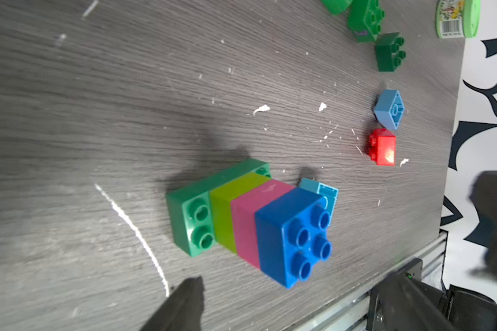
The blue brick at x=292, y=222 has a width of 1.4 inches.
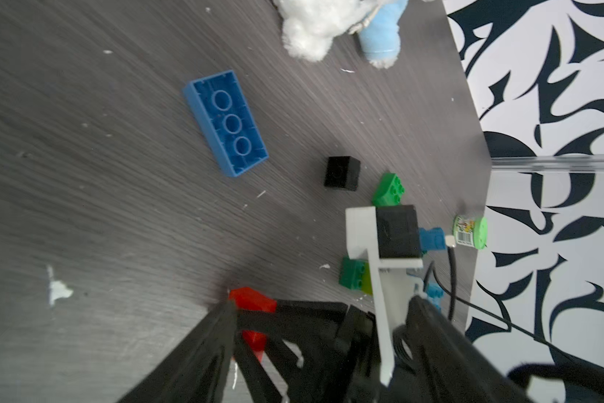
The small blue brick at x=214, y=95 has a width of 1.4 inches.
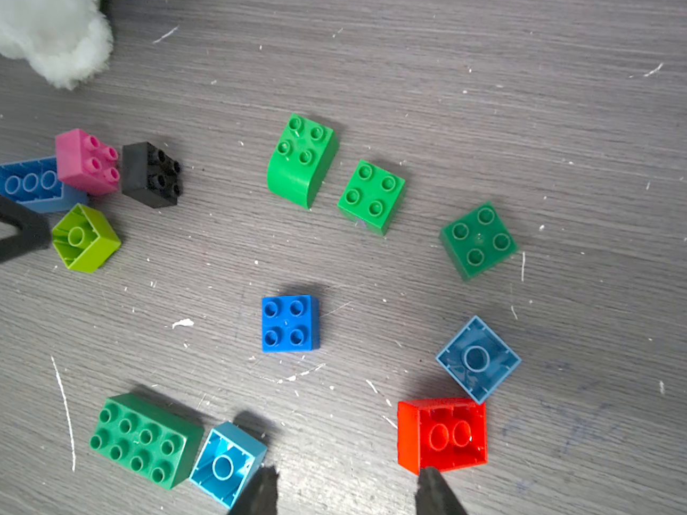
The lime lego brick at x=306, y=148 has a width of 1.4 inches.
